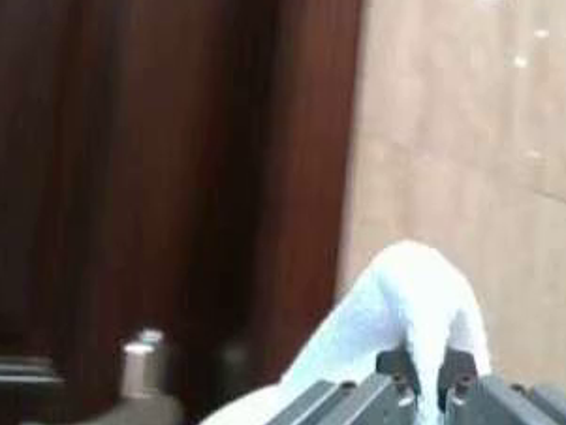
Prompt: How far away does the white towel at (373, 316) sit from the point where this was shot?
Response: Approx. 20.2 centimeters.

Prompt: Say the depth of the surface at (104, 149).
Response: Approx. 57.3 centimeters.

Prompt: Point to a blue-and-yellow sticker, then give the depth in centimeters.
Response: Not found.

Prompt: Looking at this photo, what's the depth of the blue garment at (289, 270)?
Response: Not in frame.

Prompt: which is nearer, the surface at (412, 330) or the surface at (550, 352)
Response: The surface at (412, 330).

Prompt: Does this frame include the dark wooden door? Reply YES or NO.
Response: YES.

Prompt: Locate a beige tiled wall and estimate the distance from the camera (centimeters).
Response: (497, 121), 70.7 centimeters

